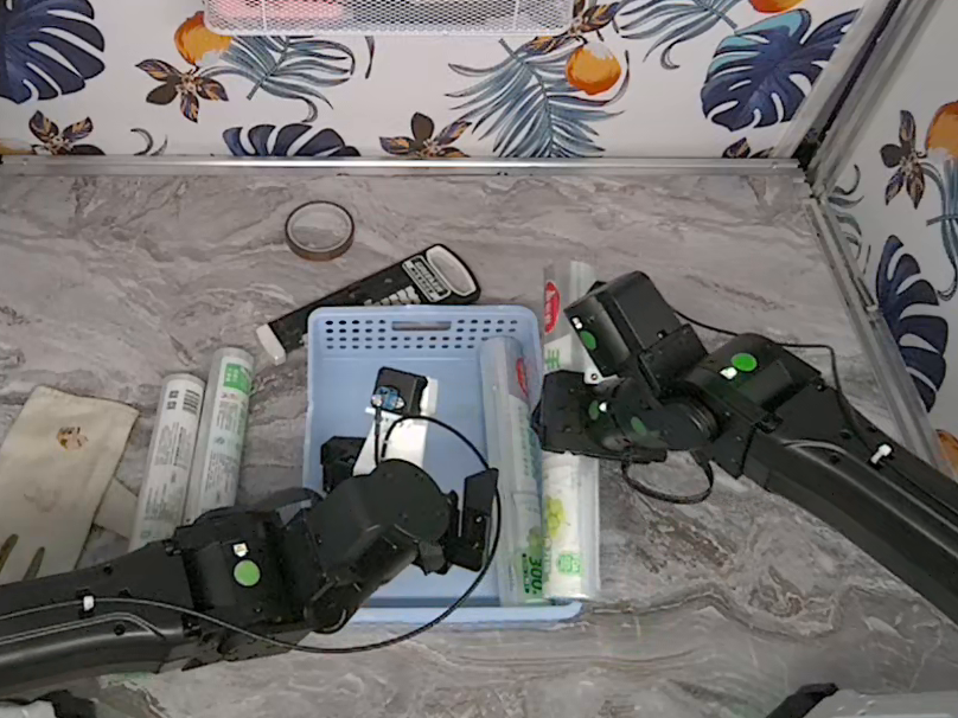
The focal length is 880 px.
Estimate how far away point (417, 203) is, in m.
1.201
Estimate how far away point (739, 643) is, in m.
0.845
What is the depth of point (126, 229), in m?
1.172
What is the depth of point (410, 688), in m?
0.818
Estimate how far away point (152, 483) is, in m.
0.894
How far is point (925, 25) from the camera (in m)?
1.048
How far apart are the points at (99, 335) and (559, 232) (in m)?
0.602
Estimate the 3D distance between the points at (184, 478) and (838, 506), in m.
0.611
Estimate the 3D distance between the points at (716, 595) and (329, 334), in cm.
47.7
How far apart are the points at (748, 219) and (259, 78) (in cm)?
67.9
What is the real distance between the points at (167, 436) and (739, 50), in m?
0.861
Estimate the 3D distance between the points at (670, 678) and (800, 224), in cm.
63.8
